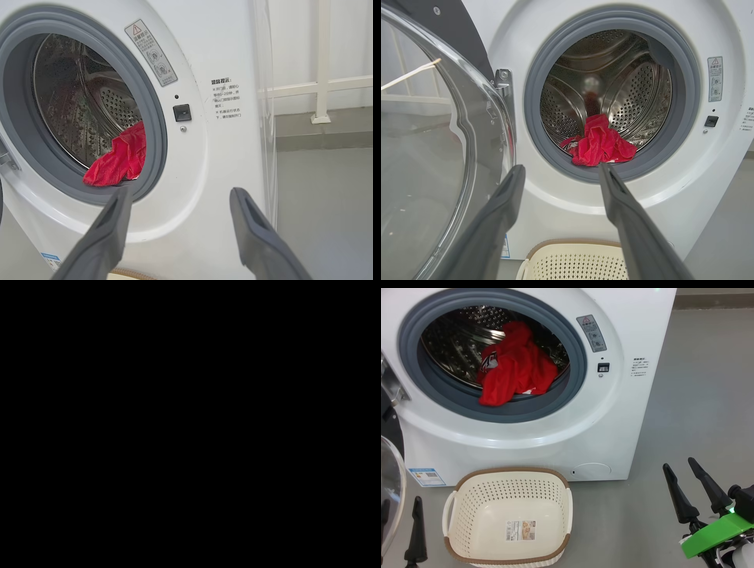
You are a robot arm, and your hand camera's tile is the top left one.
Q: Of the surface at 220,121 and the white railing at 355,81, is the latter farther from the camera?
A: yes
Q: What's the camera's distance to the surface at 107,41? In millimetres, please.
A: 297
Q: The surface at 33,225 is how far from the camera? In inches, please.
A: 21.0
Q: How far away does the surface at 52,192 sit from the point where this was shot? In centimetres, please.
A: 48.3
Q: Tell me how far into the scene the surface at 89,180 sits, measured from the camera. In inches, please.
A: 18.4
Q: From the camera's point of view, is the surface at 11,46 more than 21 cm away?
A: yes
